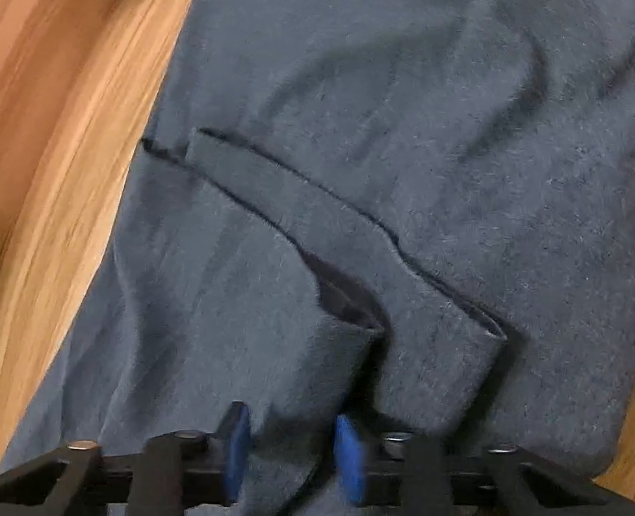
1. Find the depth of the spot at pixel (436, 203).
13.7 cm
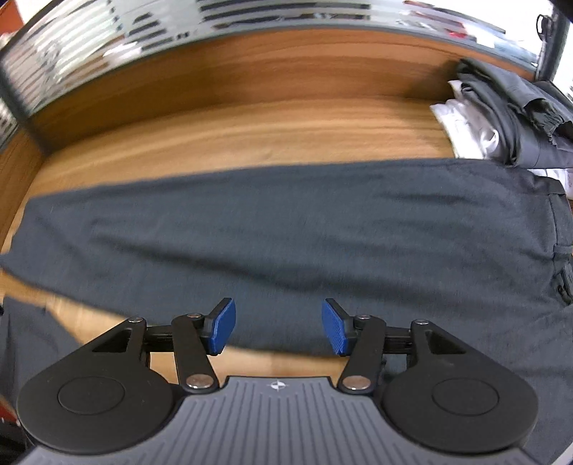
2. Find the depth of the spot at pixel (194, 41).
29.7 cm
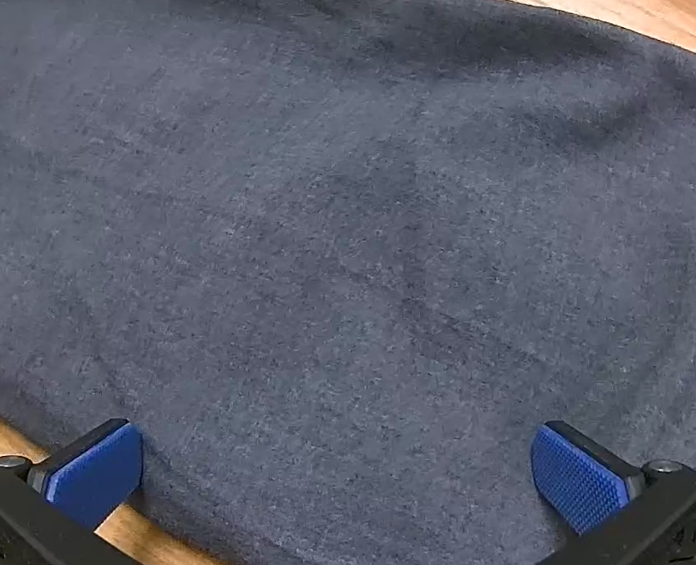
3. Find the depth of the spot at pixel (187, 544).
13.1 cm
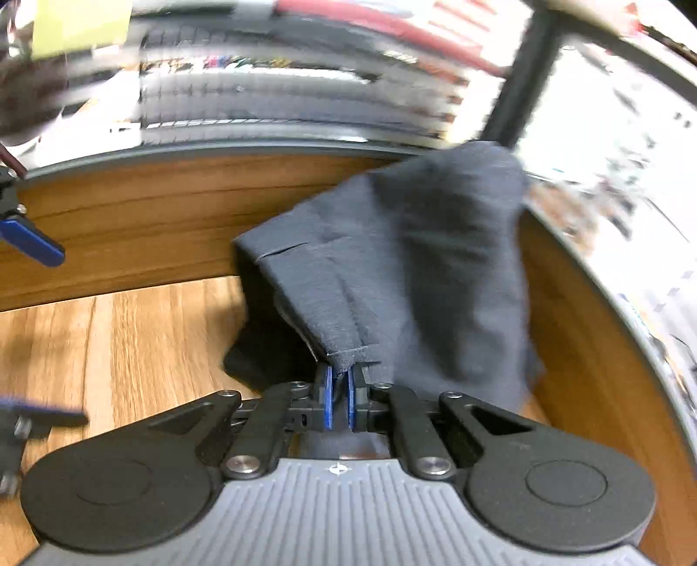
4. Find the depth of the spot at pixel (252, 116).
22.3 cm
